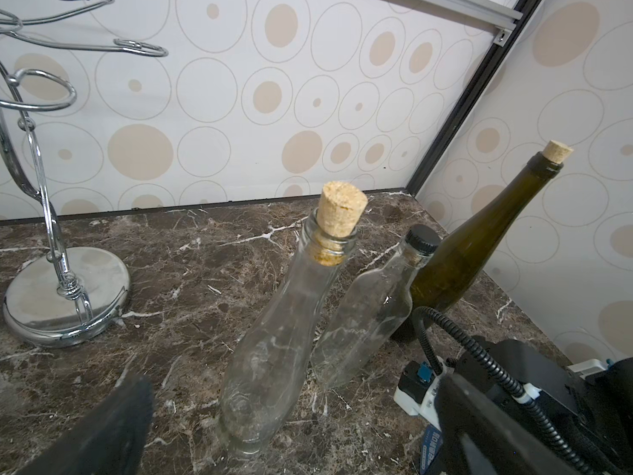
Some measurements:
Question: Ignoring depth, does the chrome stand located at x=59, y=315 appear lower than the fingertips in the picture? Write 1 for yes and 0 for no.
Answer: 0.

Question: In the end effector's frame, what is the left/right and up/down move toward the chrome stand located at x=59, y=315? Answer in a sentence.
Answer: Move the gripper 11.8 inches to the left and 6.7 inches down.

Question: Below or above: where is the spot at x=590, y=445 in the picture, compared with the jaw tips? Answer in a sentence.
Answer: In the picture, the spot at x=590, y=445 is below the jaw tips.

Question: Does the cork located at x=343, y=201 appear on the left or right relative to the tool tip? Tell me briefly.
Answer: Right, as far as I can tell.

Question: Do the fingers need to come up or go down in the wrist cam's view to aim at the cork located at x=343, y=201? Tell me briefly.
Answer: That's a move up.

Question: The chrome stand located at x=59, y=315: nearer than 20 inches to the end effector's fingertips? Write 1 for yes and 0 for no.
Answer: 1

